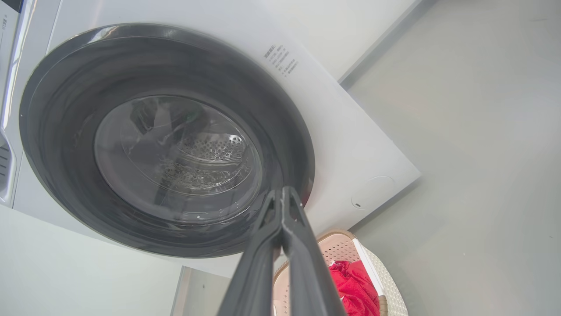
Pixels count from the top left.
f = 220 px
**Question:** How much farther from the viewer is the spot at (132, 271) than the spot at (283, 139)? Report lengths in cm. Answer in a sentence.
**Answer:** Relative to the camera, the spot at (132, 271) is deeper than the spot at (283, 139) by 61.2 cm.

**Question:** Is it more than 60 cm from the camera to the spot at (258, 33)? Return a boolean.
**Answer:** false

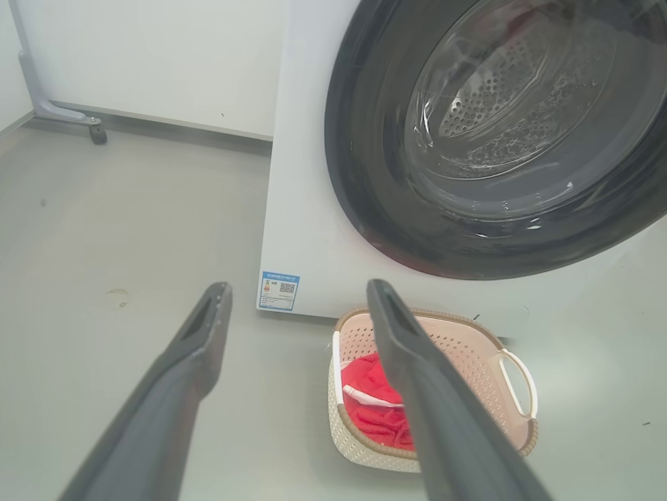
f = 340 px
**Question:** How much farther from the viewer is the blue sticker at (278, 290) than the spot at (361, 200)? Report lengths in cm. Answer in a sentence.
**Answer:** Relative to the camera, the blue sticker at (278, 290) is deeper than the spot at (361, 200) by 18.0 cm.

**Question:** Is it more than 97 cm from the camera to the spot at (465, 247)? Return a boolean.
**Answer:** false

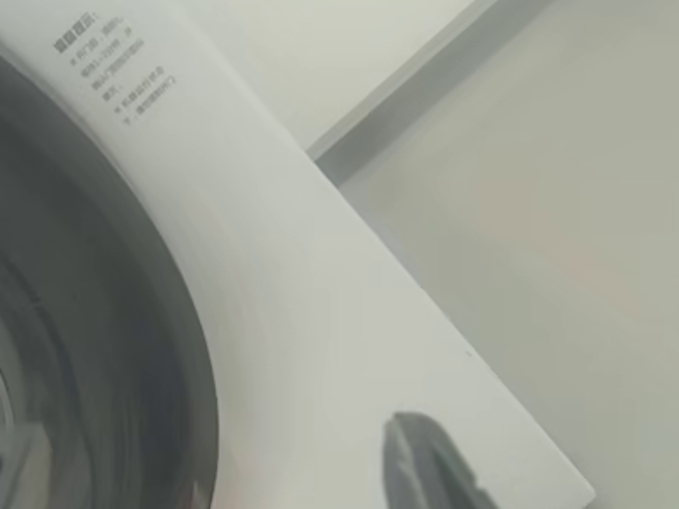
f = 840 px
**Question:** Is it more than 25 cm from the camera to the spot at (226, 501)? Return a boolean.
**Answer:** true

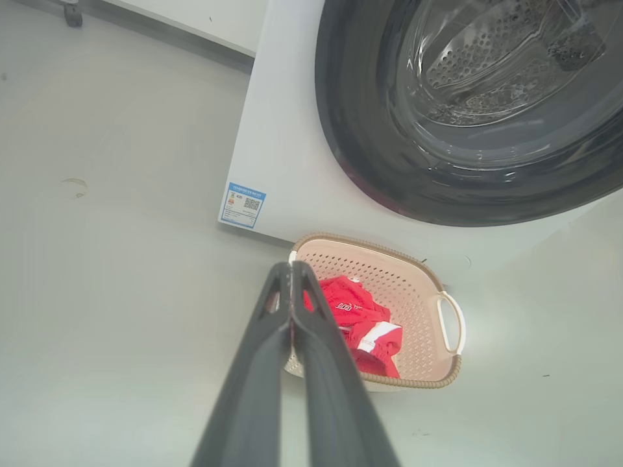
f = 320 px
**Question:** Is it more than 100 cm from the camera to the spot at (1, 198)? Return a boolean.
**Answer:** false

